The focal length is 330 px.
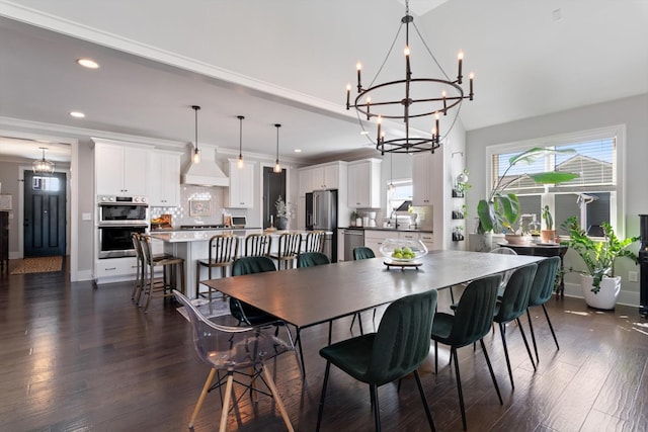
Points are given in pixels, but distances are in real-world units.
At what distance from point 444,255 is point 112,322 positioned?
361 centimetres

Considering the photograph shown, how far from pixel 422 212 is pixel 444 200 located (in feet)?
4.18

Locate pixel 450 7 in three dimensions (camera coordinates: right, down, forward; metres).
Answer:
(1.54, -2.55, 4.02)

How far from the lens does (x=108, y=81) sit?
143 inches

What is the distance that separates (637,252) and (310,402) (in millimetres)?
4604

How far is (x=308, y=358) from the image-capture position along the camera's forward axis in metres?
2.66

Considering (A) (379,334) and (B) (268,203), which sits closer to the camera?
(A) (379,334)

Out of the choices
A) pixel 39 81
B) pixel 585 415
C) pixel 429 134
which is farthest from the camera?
pixel 429 134

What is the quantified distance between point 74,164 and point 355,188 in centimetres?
530

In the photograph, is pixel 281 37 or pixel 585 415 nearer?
pixel 585 415

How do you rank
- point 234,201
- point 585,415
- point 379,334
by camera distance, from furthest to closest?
1. point 234,201
2. point 585,415
3. point 379,334

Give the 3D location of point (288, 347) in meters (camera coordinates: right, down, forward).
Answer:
(-0.20, 0.74, 1.85)

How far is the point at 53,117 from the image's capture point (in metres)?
4.99

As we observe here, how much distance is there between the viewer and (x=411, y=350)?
1.59 m

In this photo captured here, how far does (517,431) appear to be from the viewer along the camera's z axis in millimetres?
1778

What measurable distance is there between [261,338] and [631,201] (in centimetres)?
488

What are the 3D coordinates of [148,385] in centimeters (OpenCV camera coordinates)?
(-119, 116, 223)

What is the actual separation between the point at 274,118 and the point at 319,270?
3.21 metres

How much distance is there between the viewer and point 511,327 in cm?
340

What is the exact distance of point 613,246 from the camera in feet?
13.1

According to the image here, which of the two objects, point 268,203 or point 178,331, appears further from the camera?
point 268,203

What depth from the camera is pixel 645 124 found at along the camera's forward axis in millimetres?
4062

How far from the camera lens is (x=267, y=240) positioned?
14.5 ft
